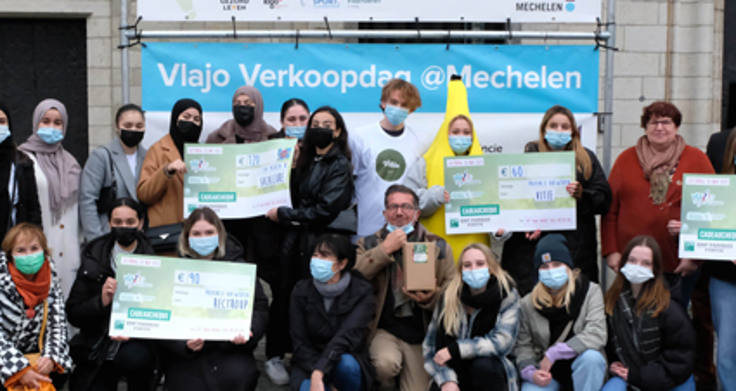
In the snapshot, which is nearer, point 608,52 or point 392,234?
point 392,234

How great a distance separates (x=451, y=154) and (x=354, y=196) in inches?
28.5

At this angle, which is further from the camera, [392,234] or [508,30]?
[508,30]

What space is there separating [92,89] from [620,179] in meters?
5.71

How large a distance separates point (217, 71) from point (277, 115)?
0.54 meters

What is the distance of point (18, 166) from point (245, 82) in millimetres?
1823

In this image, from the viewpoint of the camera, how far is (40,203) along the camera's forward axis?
6.16 meters

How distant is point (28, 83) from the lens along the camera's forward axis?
1001 centimetres

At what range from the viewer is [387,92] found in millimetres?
6701

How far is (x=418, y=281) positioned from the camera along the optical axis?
230 inches

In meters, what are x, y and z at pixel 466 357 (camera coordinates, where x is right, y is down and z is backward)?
(0.57, 0.94, -5.66)

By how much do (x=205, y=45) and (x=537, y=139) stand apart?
8.27ft

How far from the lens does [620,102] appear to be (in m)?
10.1

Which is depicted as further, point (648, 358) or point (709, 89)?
point (709, 89)

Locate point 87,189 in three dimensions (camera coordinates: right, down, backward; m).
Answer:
(-1.86, -0.04, -6.42)

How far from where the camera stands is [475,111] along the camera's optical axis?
286 inches

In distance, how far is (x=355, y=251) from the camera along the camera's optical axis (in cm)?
613

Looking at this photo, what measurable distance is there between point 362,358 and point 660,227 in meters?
2.03

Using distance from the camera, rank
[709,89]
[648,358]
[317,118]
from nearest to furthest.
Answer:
[648,358], [317,118], [709,89]

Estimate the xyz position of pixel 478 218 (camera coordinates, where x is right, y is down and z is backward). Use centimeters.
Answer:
(73, 16, -650)

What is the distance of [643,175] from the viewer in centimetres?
629

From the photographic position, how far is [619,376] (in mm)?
5579

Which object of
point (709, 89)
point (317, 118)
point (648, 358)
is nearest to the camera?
point (648, 358)
